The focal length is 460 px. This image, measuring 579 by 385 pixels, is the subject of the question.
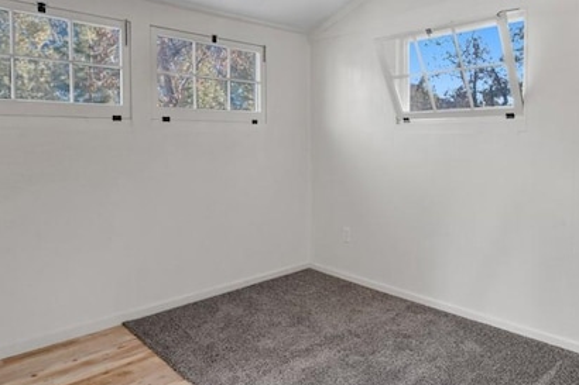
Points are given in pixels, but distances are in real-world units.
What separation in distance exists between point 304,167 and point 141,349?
1.91 meters

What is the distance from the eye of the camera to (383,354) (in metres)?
2.39

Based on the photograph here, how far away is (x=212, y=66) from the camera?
332cm

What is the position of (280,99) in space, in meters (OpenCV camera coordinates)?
(-0.06, -0.74, 3.68)

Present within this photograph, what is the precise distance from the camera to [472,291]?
2.79 meters

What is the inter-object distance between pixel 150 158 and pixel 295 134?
4.08ft

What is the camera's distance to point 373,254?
3.44 m

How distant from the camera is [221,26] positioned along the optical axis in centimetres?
330

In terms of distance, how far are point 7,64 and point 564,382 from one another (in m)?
3.17

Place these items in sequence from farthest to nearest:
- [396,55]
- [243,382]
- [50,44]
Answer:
[396,55] → [50,44] → [243,382]

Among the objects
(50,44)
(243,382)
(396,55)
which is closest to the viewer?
(243,382)

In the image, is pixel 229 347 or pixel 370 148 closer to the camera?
pixel 229 347

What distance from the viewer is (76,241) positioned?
110 inches

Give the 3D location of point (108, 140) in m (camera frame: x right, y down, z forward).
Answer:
(-1.07, -0.31, 2.87)

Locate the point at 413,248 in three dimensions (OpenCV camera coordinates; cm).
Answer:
(87, 39, 314)

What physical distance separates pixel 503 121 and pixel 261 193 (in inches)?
73.0

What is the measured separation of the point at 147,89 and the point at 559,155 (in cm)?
246

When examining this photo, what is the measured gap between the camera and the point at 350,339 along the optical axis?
8.51 feet

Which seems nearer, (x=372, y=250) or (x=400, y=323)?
(x=400, y=323)

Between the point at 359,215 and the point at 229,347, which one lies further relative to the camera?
the point at 359,215

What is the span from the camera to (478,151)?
8.84 ft

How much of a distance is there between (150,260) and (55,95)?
1.12 metres

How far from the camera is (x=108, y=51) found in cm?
287
